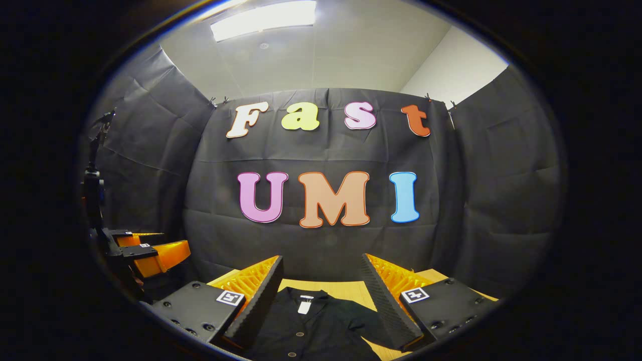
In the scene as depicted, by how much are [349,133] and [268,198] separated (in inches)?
23.50

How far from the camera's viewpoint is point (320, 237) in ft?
2.570

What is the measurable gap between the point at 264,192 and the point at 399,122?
3.031 ft

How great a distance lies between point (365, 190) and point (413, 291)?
0.759 m

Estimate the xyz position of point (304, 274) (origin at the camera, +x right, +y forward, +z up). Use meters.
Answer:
(-0.067, 0.766, -0.454)

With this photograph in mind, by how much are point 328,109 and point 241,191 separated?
0.754 m

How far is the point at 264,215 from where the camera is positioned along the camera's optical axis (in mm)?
809

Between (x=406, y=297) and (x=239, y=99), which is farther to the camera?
(x=239, y=99)

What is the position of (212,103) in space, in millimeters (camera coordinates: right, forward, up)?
(-782, 859, 795)

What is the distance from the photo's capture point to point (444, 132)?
78.0cm

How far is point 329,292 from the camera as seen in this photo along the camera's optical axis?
2.105ft

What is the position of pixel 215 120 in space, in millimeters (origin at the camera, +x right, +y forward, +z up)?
(-688, 854, 589)

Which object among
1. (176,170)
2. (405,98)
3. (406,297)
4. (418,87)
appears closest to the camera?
(406,297)

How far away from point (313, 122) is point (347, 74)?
174.4 centimetres

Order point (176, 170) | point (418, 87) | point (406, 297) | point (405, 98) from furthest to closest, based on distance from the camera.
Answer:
point (418, 87)
point (405, 98)
point (176, 170)
point (406, 297)

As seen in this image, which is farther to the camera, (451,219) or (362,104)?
(362,104)

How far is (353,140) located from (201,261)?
1.239 metres

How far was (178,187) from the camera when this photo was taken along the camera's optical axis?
726 millimetres

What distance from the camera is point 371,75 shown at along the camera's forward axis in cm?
166.8

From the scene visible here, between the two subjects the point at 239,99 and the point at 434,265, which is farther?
the point at 239,99

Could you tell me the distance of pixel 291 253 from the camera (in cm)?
78.2

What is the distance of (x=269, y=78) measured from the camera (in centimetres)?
175.9

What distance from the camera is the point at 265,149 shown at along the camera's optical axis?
85.9 centimetres
